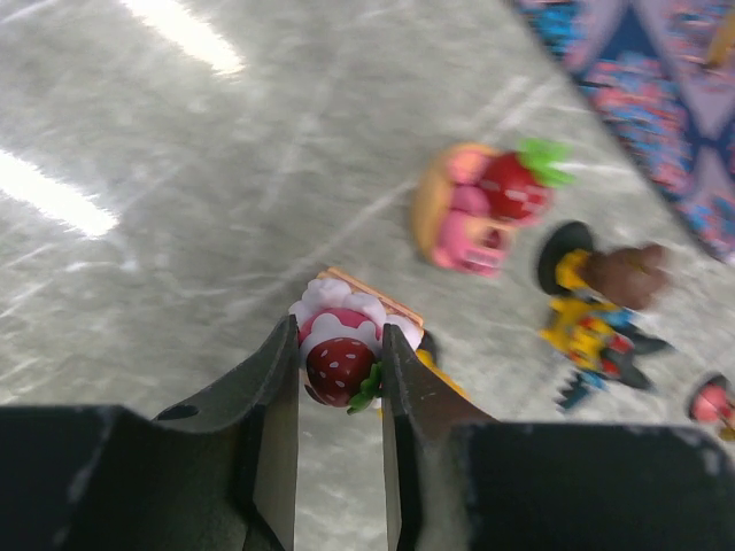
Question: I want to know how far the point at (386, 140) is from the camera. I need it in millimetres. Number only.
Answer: 206

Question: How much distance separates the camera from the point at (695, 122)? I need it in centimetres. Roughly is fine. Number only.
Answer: 27

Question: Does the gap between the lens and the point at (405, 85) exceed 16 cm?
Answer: Yep.

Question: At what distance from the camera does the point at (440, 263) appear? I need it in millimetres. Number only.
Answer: 206

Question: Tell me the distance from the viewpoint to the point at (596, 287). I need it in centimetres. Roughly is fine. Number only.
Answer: 24

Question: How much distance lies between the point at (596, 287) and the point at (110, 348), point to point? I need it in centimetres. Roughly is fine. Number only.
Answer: 24

